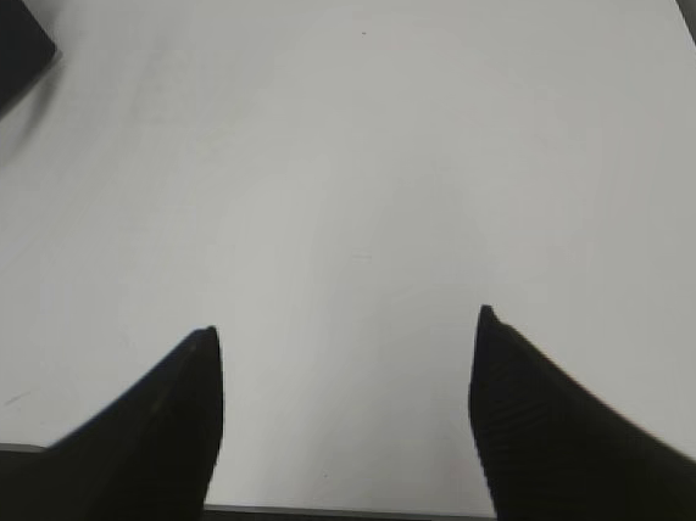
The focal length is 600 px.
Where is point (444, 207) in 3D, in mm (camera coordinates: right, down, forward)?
(67, -37, 416)

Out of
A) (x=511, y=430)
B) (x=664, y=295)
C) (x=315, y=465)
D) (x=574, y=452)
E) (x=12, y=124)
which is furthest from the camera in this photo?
(x=12, y=124)

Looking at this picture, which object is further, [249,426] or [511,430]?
[249,426]

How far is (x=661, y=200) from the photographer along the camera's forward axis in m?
0.42

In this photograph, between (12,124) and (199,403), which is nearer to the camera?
(199,403)

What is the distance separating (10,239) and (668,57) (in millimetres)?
529

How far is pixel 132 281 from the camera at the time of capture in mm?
380

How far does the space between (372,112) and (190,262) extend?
7.26 inches

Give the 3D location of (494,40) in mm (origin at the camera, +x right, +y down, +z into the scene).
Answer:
(127, -191, 514)

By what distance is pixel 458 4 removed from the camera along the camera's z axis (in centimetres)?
54.0

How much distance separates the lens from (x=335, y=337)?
0.36 metres

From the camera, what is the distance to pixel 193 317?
368 millimetres

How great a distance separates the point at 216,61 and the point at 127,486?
468 millimetres

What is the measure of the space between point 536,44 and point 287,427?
1.262 feet

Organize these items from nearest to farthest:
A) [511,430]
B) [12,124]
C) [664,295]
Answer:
[511,430] < [664,295] < [12,124]

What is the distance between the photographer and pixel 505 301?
37.8 cm

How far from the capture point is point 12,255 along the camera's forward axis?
389 millimetres

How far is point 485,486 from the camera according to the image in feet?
1.05

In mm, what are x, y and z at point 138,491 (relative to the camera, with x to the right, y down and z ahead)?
(-26, 29, 76)

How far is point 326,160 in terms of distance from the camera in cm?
43.8

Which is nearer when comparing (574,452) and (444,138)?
(574,452)

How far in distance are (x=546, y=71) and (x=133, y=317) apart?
37.4cm

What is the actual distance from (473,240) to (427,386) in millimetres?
109
